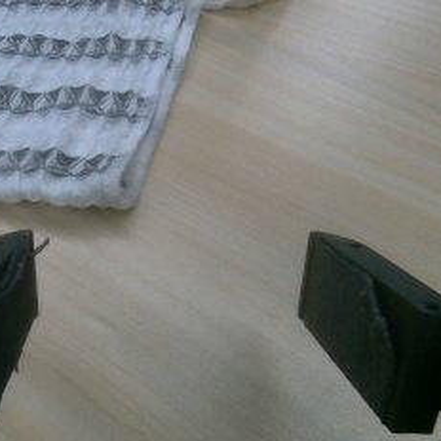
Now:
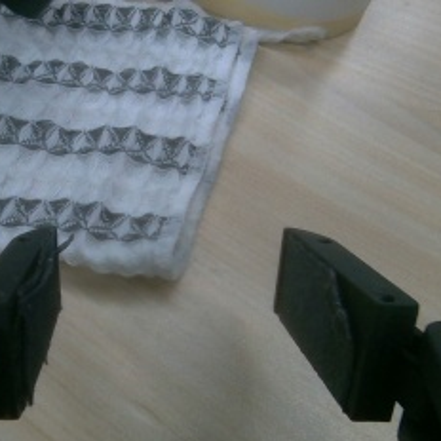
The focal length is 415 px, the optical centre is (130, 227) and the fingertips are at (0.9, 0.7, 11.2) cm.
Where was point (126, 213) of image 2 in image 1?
[81, 156]
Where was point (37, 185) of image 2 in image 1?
[2, 139]
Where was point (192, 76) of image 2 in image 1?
[141, 40]
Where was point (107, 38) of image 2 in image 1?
[64, 13]
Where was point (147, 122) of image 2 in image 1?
[100, 81]
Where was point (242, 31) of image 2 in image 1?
out of view
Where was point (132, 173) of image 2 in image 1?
[87, 125]
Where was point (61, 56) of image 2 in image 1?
[23, 30]
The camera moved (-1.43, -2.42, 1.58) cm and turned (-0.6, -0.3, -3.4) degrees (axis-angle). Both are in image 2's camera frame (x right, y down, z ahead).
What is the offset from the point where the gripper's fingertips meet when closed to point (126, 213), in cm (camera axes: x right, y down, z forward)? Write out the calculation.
Match in image 1: (81, 156)
Lens distortion: small
Without the rotation = (81, 156) rotated by (0.6, 0.3, 3.4) degrees = (88, 149)
Shift in y = 149 - 213 = -64 px
Pixels from centre = 149 - 227 = -78 px
Depth = (focal length * move down - pixels from centre * move ahead) / shift = (415 * (-2.42) - (-78) * 1.58) / (-64) = (-1004.3 - (-123.24)) / (-64) = -881.06 / (-64) = 13.8 cm
Right of the camera = (x - centre x) * depth / focal length = (126 - 130) * 13.8 / 415 = -0.1 cm
Down from the camera = (y - centre y) * depth / focal length = (213 - 227) * 13.8 / 415 = -0.5 cm
From the fingertips = (right, down, depth) - fingertips = (-0.1, -0.5, 13.8) - (0.9, 0.7, 11.2) = (-1.0, -1.2, 2.6) cm
Between the fingers? no
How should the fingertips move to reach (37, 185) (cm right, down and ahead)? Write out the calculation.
Match in image 1: (2, 139)
Lens distortion: small
Without the rotation = (2, 139) rotated by (0.6, 0.3, 3.4) degrees = (10, 127)
Shift in y = 127 - 185 = -58 px
Pixels from centre = 127 - 227 = -100 px
Depth = (focal length * move down - pixels from centre * move ahead) / shift = (415 * (-2.42) - (-100) * 1.58) / (-58) = (-1004.3 - (-158)) / (-58) = -846.3 / (-58) = 14.6 cm
Right of the camera = (x - centre x) * depth / focal length = (37 - 130) * 14.6 / 415 = -3.3 cm
Down from the camera = (y - centre y) * depth / focal length = (185 - 227) * 14.6 / 415 = -1.5 cm
From the fingertips = (right, down, depth) - fingertips = (-3.3, -1.5, 14.6) - (0.9, 0.7, 11.2) = (-4.2, -2.2, 3.4) cm
Between the fingers? no
